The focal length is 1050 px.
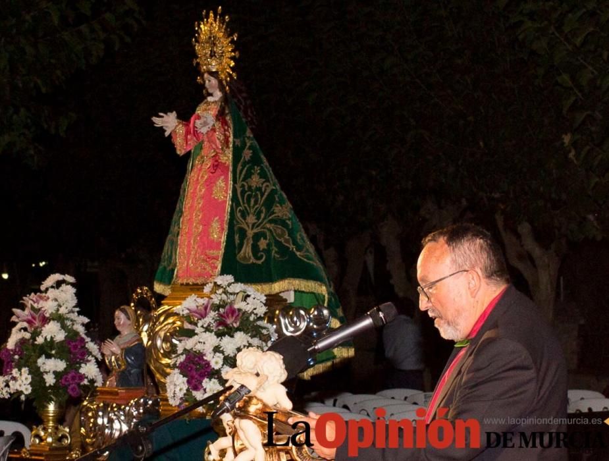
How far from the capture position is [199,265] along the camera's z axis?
854cm

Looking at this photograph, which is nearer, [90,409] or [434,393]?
[434,393]

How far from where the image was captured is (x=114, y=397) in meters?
7.88

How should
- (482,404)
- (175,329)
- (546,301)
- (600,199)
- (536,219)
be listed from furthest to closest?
1. (546,301)
2. (536,219)
3. (600,199)
4. (175,329)
5. (482,404)

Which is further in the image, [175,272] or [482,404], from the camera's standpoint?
[175,272]

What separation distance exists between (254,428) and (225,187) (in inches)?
196

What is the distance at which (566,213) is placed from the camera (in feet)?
38.5

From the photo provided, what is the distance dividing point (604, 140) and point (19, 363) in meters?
4.97

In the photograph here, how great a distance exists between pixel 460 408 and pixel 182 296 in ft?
16.9

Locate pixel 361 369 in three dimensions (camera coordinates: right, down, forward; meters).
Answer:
(1.54, 3.77, 28.45)

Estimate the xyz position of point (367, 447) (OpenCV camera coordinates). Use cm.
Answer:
(20, 71, 343)

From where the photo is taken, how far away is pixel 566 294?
1296 inches

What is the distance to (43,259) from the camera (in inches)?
1089

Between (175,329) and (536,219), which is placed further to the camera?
(536,219)

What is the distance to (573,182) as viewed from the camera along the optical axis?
10750 mm

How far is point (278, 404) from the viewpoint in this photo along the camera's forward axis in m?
3.85

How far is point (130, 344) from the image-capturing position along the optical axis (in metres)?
8.09

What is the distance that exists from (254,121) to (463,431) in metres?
6.15

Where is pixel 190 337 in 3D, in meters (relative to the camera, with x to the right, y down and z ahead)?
(-0.79, 0.74, 7.27)

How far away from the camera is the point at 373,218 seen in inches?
706

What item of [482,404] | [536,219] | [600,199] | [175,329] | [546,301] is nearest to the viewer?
[482,404]

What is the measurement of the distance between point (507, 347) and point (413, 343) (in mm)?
9547

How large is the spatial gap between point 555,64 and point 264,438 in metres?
5.45
